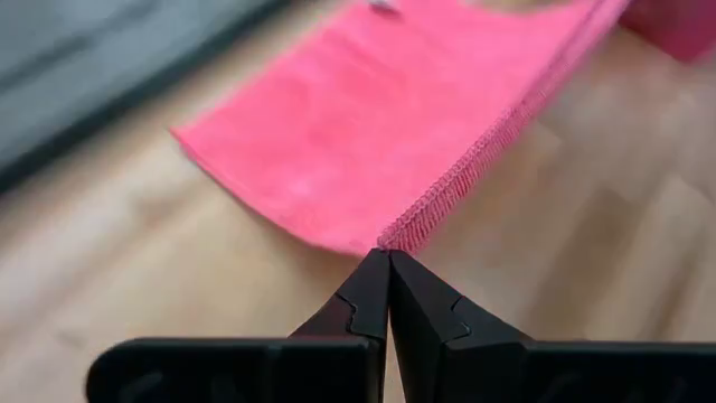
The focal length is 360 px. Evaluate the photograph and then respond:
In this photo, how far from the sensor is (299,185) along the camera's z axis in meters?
0.271

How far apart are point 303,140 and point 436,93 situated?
0.121 metres

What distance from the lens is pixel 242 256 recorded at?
0.816 feet

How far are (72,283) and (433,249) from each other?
9.54 inches

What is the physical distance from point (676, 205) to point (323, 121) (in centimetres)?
29.3

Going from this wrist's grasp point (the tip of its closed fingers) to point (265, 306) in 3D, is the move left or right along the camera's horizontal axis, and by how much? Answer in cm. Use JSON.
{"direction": "left", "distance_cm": 7.2}

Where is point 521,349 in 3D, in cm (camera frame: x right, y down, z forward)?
(1.7, 1.5, 3.7)

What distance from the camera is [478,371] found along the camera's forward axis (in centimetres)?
4.6

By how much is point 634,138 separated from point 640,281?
134 mm

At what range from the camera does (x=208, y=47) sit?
32.8 cm

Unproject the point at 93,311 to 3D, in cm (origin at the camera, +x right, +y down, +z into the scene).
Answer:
(-16.9, 6.8, 22.7)

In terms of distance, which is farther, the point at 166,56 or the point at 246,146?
the point at 166,56

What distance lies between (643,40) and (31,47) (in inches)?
23.08

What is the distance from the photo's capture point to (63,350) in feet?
0.710

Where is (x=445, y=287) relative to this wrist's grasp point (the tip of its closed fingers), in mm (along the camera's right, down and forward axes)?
(8, -2, -32)

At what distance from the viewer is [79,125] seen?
0.283m

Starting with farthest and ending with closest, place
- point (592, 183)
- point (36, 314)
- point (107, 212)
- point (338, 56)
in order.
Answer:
1. point (338, 56)
2. point (592, 183)
3. point (107, 212)
4. point (36, 314)

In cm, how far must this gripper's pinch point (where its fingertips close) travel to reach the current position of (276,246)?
16.0

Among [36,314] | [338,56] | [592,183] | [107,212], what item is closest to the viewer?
[36,314]

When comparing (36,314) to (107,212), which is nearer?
(36,314)

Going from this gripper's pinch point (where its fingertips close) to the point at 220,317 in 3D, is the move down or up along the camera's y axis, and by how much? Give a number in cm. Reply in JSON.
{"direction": "down", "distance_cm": 5.3}

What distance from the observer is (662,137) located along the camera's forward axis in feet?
1.045

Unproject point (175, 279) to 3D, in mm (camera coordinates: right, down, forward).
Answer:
(-123, 49, 239)

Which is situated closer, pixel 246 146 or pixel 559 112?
pixel 246 146

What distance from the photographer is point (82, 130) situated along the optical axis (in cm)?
28.2

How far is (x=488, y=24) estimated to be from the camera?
34.3 cm

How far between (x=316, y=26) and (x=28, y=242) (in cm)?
28.9
